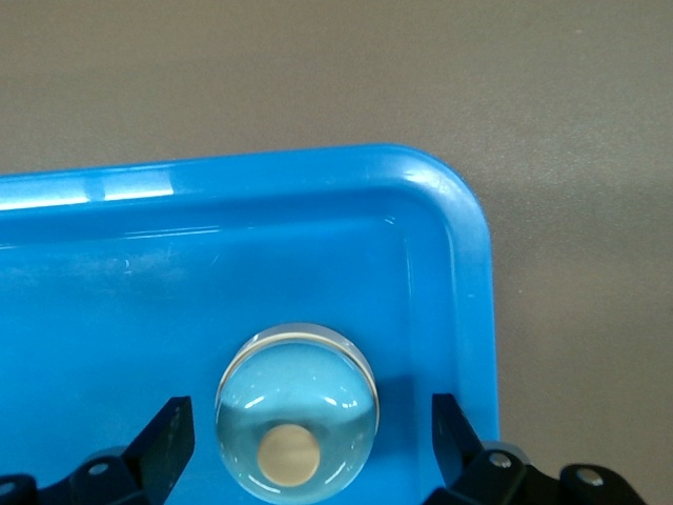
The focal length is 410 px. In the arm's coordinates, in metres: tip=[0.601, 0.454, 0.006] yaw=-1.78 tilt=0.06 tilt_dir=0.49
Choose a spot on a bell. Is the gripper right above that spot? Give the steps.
Bell: pixel (297, 411)
Spot straight below the gripper: (312, 402)
Offset right in the picture ≈ -0.002 m
Offset up in the picture ≈ 0.010 m, ignoring height (the point only appears below the landing spot because of the viewpoint)
Picture right, in the arm's axes = (cos(yaw), sin(yaw)) = (cos(-1.78), sin(-1.78)) = (-0.208, -0.978)
Picture up, in the arm's axes = (-sin(yaw), cos(yaw)) = (0.978, -0.208)
Move = offset right · picture right + offset up · picture up = -0.002 · (-0.208, -0.978) + 0.010 · (0.978, -0.208) = (0.010, 0.000) m
Goal = tip + move = (0.601, 0.454) + (0.010, 0.000) = (0.611, 0.454) m
Distance to move = √(0.010² + 0.000²) = 0.010 m
Lined up (within 0.02 m)? 0.010 < 0.02, so yes
